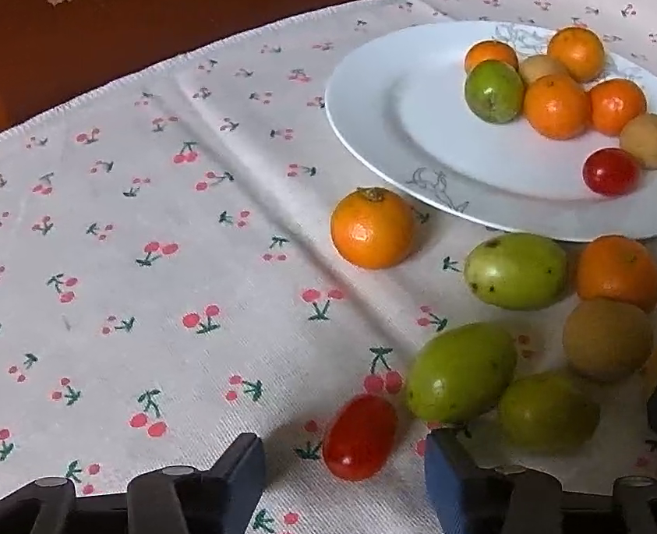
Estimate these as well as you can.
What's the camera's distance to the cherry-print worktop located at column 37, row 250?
About 0.238 m
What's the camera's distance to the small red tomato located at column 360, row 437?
About 0.155 m
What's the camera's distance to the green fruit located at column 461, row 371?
About 0.160 m
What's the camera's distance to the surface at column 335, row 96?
About 0.279 m
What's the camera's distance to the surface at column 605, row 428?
About 0.162 m
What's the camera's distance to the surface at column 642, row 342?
About 0.165 m
